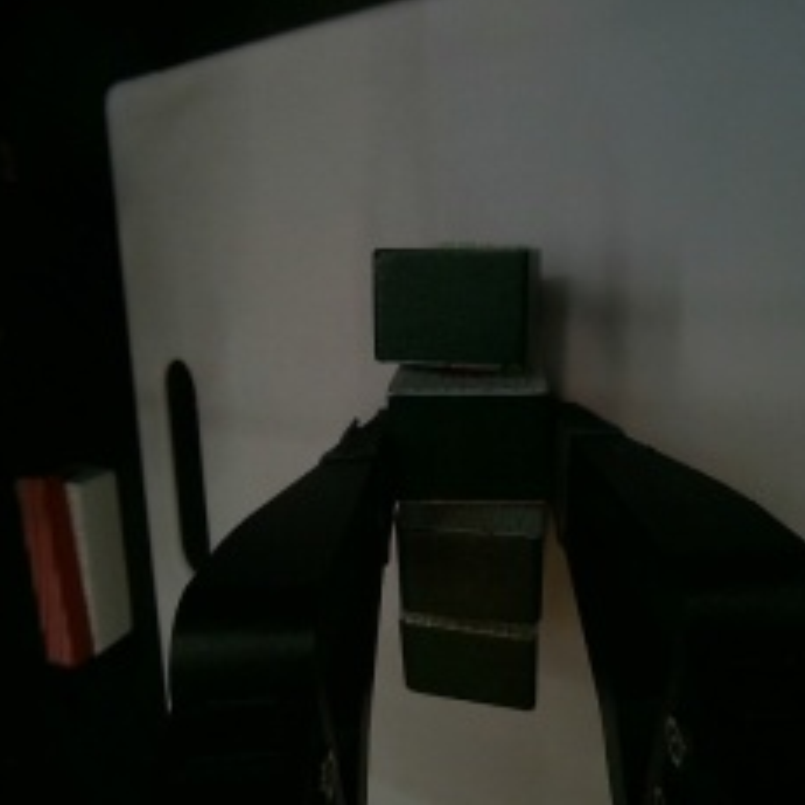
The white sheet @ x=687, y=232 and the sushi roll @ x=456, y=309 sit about 7.6 centimetres from each other.
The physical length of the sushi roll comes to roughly 3.7 centimetres.
